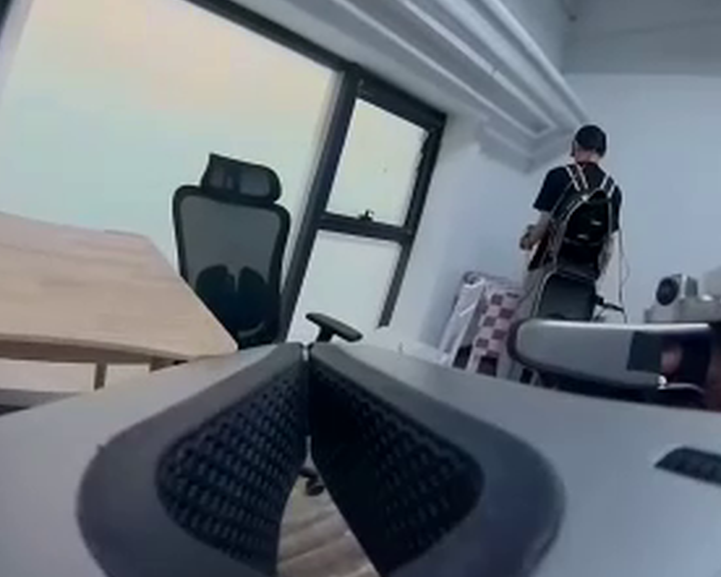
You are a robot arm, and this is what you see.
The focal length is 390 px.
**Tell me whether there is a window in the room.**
Yes, there is a large window with dark frames.

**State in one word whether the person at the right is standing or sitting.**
Standing

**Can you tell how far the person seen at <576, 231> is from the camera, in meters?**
Around 1.98 meters

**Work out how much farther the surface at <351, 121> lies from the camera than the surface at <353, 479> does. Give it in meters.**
Around 1.94 meters

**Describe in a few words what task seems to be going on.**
Moving a gripper through an office

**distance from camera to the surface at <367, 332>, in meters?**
Around 2.85 meters

